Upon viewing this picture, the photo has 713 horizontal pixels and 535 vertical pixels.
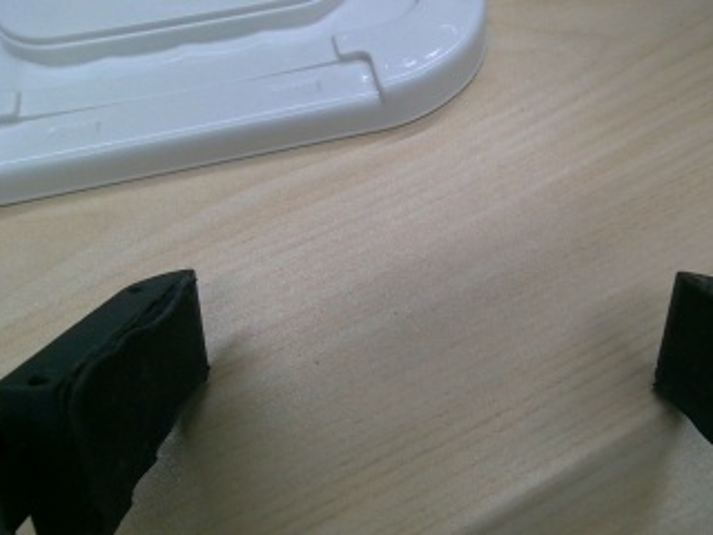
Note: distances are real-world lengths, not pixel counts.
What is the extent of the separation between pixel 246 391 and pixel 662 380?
0.082 meters

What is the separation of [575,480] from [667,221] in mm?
65

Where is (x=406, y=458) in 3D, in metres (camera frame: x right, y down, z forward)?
(0.010, 0.036, 0.091)

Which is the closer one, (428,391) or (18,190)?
(428,391)

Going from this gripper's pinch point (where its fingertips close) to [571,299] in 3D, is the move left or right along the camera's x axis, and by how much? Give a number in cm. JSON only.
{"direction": "right", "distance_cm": 3.0}

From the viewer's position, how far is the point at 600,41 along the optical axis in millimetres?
137

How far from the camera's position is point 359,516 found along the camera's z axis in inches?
3.45

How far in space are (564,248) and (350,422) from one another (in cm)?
6.2

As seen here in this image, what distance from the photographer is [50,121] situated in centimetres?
12.0

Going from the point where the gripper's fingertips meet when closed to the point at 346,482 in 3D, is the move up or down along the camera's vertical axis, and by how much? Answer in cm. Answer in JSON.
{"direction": "down", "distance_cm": 3.3}

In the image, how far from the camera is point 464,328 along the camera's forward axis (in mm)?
102

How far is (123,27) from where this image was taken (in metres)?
0.132

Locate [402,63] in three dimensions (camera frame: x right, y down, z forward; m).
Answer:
(0.012, -0.051, 0.120)

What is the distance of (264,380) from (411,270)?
0.039 m

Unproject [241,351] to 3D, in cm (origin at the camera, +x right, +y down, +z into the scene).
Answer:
(-2.4, 1.8, 10.3)

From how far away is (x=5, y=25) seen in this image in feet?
0.445

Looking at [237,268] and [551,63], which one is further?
[551,63]

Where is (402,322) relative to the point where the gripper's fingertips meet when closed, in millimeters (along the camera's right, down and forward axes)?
(-7, 4, -9)

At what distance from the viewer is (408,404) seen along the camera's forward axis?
0.096 meters

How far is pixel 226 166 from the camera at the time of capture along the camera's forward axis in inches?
4.92

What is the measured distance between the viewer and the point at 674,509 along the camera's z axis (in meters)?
0.084

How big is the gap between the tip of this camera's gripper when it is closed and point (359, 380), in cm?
2.6

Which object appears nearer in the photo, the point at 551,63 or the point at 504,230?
the point at 504,230

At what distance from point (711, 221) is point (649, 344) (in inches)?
1.47

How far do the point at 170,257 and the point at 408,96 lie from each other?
2.73 inches
